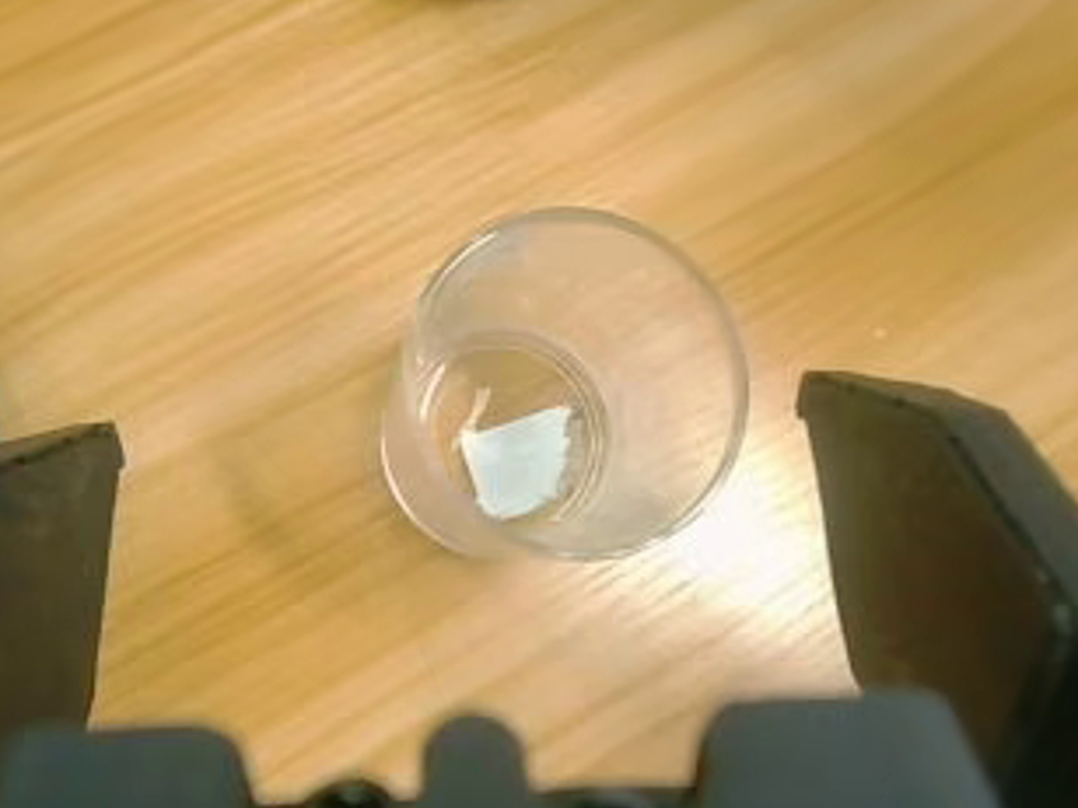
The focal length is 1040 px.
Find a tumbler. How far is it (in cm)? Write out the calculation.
Position in the image: (565, 386)
Opposite edges: (394, 378), (751, 391)
Span in pixels = √((751 - 394)² + (391 - 378)²) = 357 px
True span ≈ 10.1 cm
Distance from the camera = focal length × true span / span in pixels = 1040 × 10.1 / 357 = 29.4 cm
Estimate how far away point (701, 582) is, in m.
0.294
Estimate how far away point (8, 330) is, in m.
0.269
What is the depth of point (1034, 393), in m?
0.317
